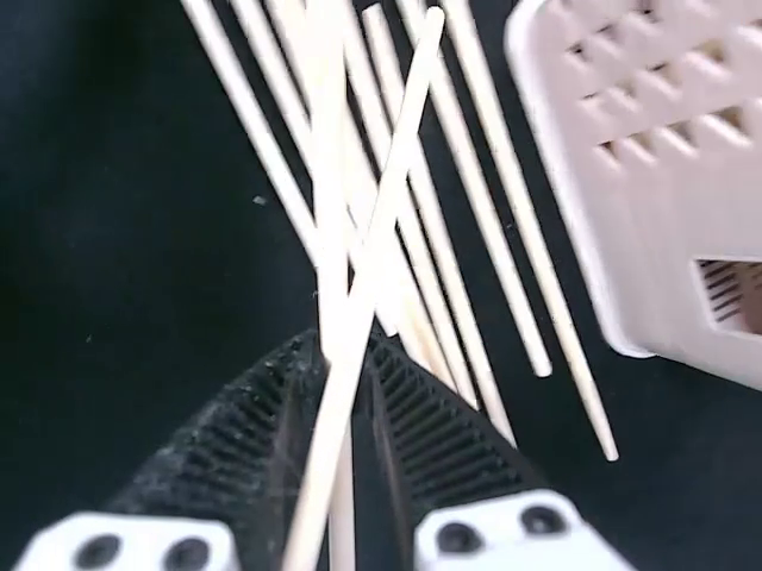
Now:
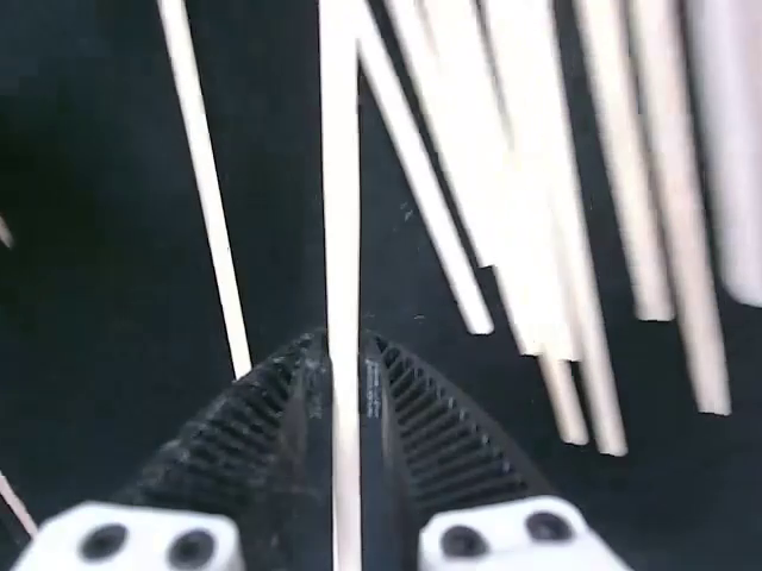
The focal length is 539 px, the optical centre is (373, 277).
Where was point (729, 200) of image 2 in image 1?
[590, 278]
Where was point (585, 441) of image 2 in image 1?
hidden
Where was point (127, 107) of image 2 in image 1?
[71, 208]
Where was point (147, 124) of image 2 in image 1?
[88, 222]
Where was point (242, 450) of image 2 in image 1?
on the gripper
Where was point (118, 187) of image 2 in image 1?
[57, 278]
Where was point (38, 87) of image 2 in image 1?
out of view
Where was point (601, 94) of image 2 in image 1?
[477, 195]
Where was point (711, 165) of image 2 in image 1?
[572, 250]
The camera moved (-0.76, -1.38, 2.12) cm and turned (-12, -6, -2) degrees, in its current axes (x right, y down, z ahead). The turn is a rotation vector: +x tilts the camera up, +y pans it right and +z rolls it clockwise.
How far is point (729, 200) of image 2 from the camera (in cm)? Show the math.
Same point in image 1: (590, 278)
Lens distortion: small
With the camera's turn undone = (590, 278) rotated by (12, 6, 2) degrees = (666, 170)
Shift in x = 666 - 729 = -63 px
Pixels from centre = 666 - 373 = 293 px
Depth = (focal length * move right - pixels from centre * move ahead) / shift = (539 * (-0.76) - 293 * 2.12) / (-63) = (-409.64 - 621.16) / (-63) = -1030.8 / (-63) = 16.4 cm
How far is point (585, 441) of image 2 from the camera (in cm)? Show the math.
Same point in image 1: hidden, so can't triangulate
Depth ~ 19.4 cm
